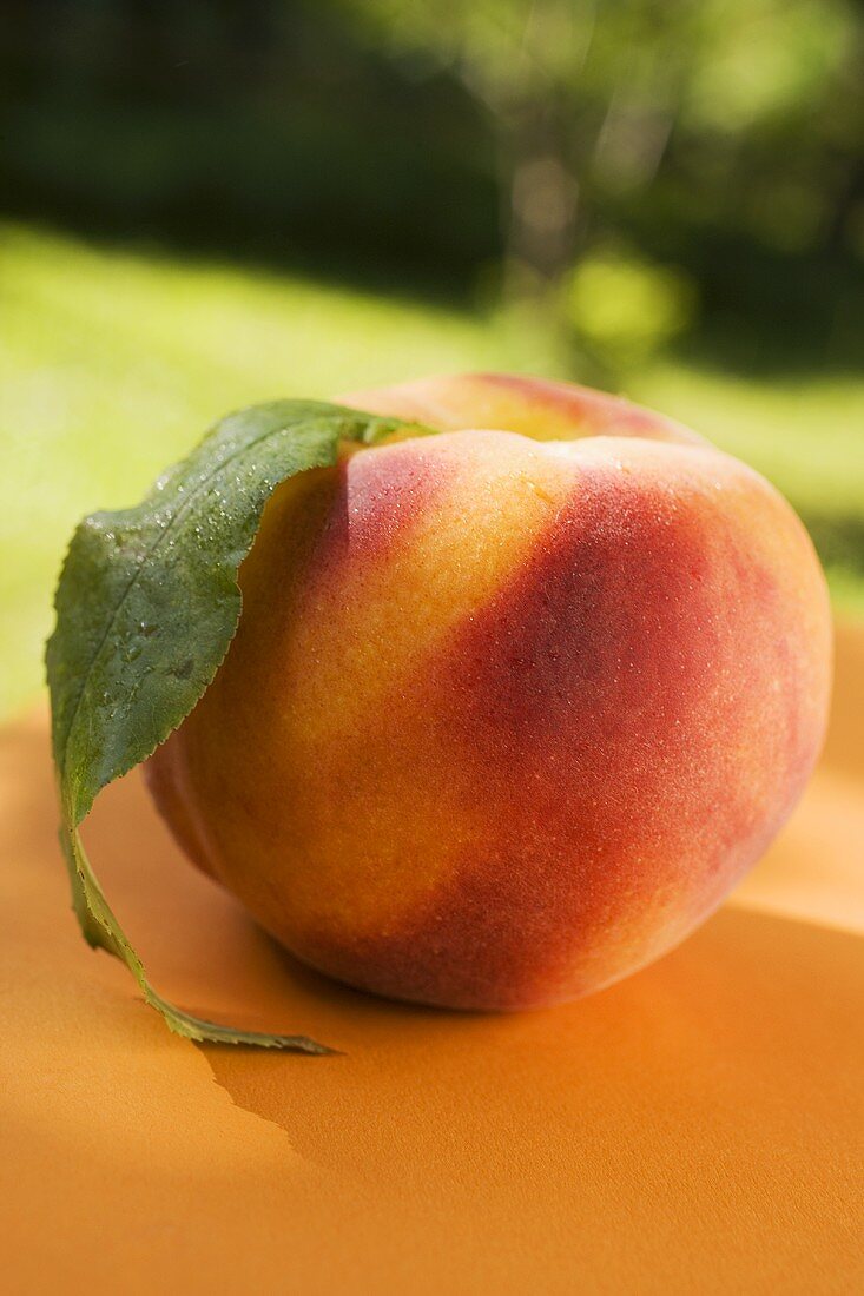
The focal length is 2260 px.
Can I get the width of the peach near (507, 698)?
Approximately 7.4 centimetres.
